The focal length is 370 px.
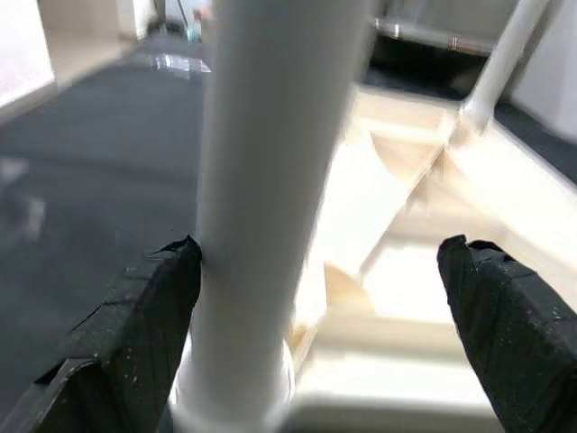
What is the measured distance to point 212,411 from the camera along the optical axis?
0.131 m

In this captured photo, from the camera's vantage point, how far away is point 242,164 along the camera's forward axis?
0.284ft

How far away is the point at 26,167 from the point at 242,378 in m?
0.319

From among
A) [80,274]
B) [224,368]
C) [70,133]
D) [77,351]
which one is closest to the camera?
[77,351]

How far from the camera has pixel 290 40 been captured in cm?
7.6

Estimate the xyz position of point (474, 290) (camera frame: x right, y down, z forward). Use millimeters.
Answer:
(44, 19, 85)

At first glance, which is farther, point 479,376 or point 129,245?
point 129,245

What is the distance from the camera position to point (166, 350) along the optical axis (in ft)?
0.254

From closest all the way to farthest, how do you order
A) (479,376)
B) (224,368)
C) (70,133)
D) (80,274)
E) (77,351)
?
(77,351) → (479,376) → (224,368) → (80,274) → (70,133)

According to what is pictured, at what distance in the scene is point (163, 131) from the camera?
447mm

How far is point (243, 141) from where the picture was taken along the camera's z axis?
85mm

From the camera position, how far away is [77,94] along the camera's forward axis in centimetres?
49.2

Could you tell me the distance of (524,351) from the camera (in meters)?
0.068

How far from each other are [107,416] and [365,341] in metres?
0.166

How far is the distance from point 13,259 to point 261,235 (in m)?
0.225

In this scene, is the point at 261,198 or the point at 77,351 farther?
the point at 261,198

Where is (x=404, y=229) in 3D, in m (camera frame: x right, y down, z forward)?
(0.100, 0.016, 0.311)

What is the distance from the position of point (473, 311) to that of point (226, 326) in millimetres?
68

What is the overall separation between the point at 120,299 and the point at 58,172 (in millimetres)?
322

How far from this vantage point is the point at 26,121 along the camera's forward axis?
15.80 inches

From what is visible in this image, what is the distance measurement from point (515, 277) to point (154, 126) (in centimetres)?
45.0

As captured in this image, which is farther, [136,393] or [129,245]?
[129,245]

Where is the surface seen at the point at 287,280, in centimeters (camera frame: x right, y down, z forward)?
(0.0, 2.1, 10.8)
